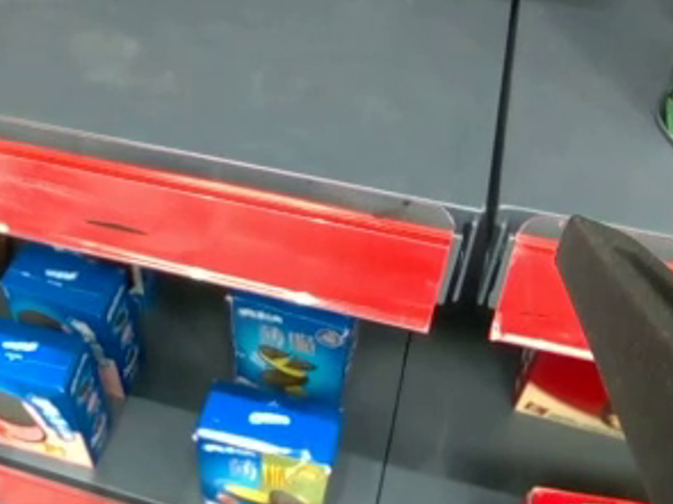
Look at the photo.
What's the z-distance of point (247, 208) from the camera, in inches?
About 11 inches from the camera.
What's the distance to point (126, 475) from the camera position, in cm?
About 64 centimetres.
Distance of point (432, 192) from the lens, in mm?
Looks like 280 millimetres.
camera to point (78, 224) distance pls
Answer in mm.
Its depth is about 296 millimetres.
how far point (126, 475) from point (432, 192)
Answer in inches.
Looks like 19 inches.
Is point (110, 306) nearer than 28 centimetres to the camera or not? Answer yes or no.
No.
